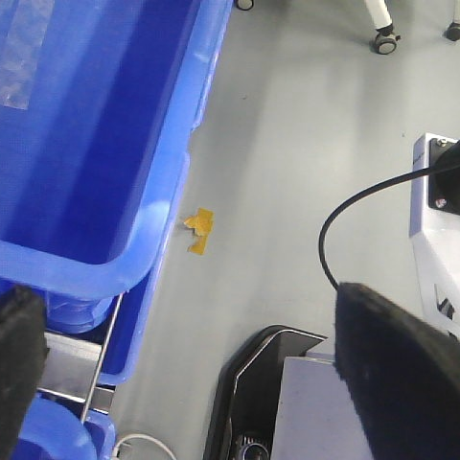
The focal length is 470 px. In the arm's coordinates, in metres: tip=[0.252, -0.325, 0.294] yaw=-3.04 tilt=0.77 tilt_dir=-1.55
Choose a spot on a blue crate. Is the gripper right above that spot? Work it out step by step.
Blue crate: pixel (70, 144)
Going straight down, the gripper lands at: (132, 410)
Error right in the image ~ -0.076 m
Error up in the image ~ 0.196 m
Image right, in the arm's axes = (cos(yaw), sin(yaw)) = (cos(-3.04), sin(-3.04)) = (-0.995, -0.101)
Image up, in the arm's axes = (-sin(yaw), cos(yaw)) = (0.101, -0.995)
Move = error right * image right + error up * image up = -0.076 * (-0.995, -0.101) + 0.196 * (0.101, -0.995) = (0.095, -0.187) m
New position = tip + move = (0.252, -0.325) + (0.095, -0.187) = (0.347, -0.512) m
Distance to move = sqrt(0.095**2 + (-0.187)**2) = 0.210 m
Lined up (within 0.02 m)? 0.210 >= 0.02, so no
